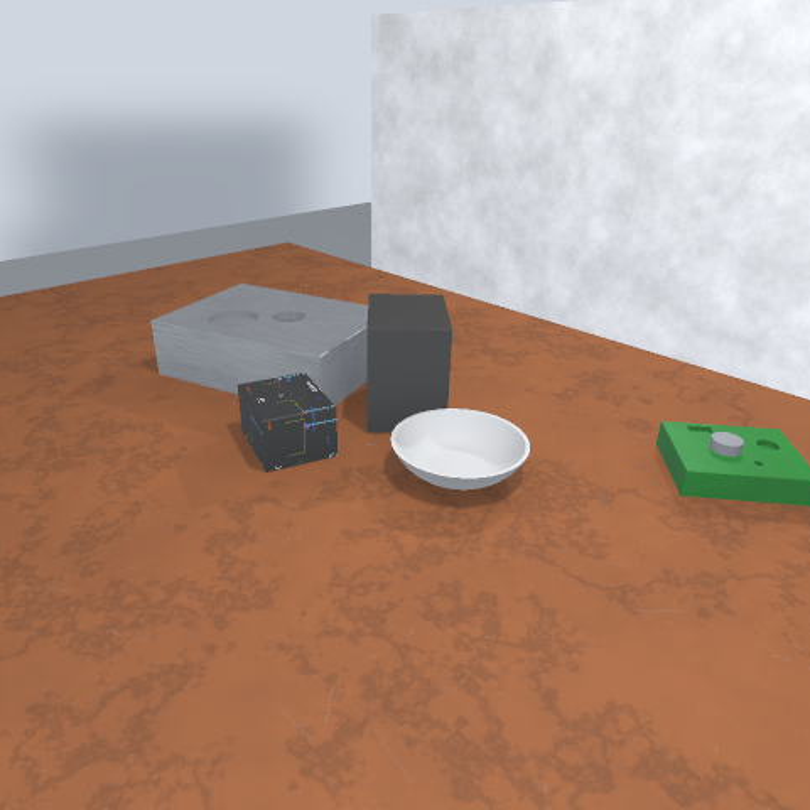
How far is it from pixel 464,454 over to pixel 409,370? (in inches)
3.0
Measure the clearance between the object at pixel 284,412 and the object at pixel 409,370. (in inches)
1.4
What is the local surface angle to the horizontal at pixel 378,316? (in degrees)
0
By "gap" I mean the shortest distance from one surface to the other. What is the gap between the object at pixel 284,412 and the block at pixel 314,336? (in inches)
0.3
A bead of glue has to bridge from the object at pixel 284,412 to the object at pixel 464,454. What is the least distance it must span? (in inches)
1.6
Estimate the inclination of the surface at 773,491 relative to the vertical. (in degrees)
0
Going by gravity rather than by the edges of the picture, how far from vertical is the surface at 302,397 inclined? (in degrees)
90
